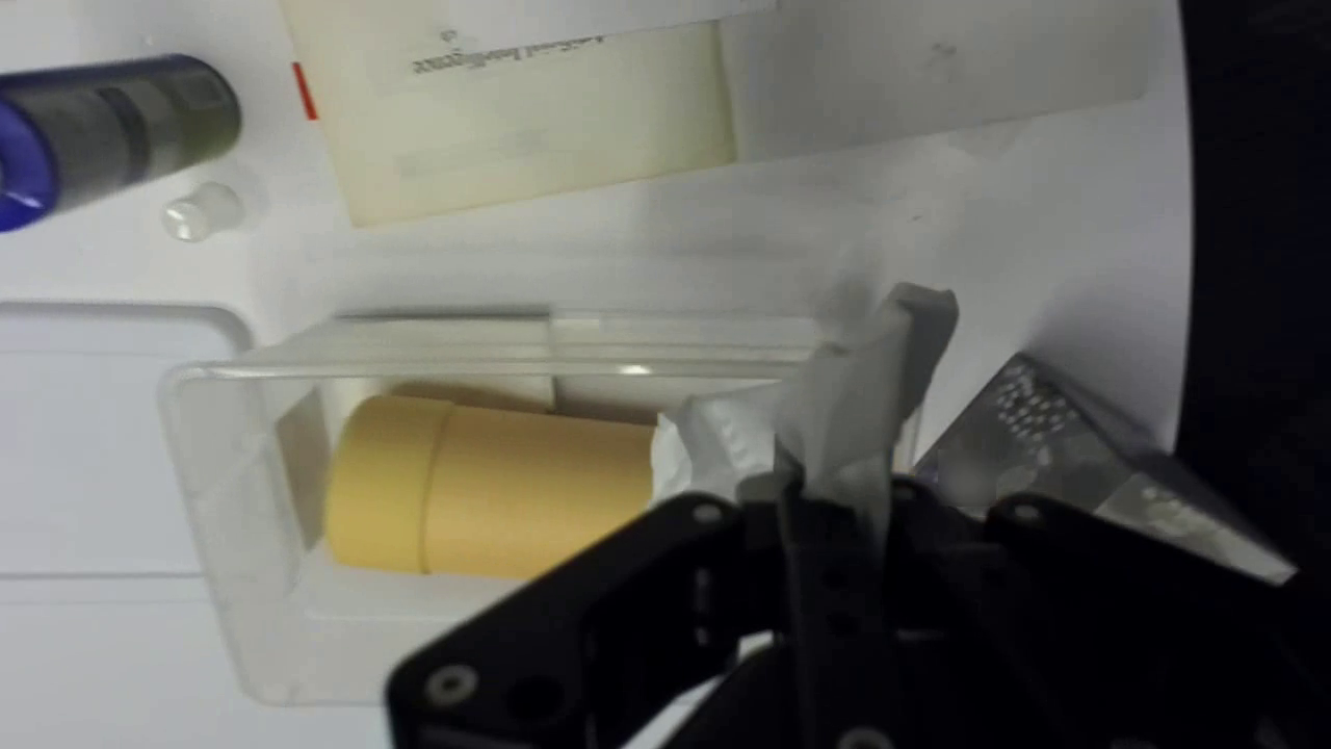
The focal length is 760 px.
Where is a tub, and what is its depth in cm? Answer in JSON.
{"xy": [202, 488], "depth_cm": 36.2}
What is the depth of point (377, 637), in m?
0.44
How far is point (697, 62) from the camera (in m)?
0.33
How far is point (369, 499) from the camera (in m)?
0.38
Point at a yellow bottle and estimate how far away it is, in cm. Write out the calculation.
Position in the image: (520, 488)
Edge pixels: (479, 577), (497, 409)
Size in pixels = sqrt((497 - 479)^2 + (577 - 409)^2) = 169 px
Real size ≈ 8.8 cm
Distance from the camera = focal length * real size / size in pixels = 760 * 8.8 / 169 = 39.6 cm
